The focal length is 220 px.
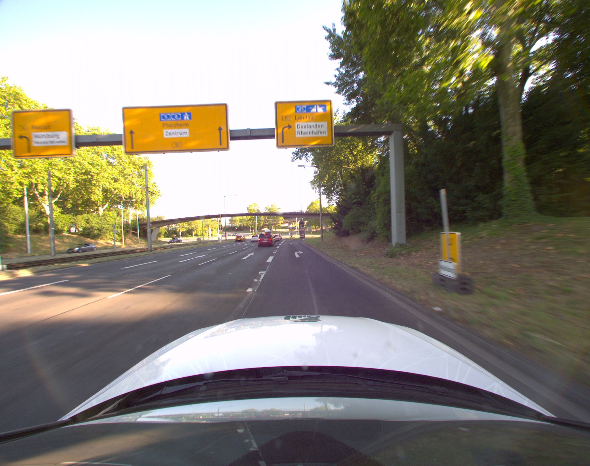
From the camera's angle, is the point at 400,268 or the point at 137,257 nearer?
the point at 400,268

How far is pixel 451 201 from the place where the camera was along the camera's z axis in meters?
10.3

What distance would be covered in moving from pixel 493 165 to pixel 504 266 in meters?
5.32

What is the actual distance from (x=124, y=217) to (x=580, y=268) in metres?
65.8

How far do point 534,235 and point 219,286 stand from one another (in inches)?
363

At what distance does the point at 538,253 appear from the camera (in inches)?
212

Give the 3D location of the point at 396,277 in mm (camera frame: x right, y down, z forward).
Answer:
(2787, 1274, 6292)

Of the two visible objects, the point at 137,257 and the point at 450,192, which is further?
the point at 137,257

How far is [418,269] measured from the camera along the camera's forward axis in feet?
22.4

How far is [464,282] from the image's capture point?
4451mm

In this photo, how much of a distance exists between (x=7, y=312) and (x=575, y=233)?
1393 centimetres

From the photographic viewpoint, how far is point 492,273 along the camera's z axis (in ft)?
17.1

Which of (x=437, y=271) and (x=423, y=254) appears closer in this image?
(x=437, y=271)

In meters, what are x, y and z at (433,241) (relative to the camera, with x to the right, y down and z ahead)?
(5.76, 0.43, 9.50)

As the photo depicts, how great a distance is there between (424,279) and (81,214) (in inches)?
3024

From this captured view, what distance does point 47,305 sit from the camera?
17.6 feet

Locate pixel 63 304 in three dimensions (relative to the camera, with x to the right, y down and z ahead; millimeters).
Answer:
(-5826, 1777, 5450)

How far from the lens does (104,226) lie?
46.1 m

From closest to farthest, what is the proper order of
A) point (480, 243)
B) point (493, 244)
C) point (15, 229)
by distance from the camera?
1. point (493, 244)
2. point (480, 243)
3. point (15, 229)

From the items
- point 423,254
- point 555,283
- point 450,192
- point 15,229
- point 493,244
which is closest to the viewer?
point 555,283

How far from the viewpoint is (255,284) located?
262 inches

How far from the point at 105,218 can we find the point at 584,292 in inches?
2503

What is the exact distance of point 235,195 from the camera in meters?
48.6
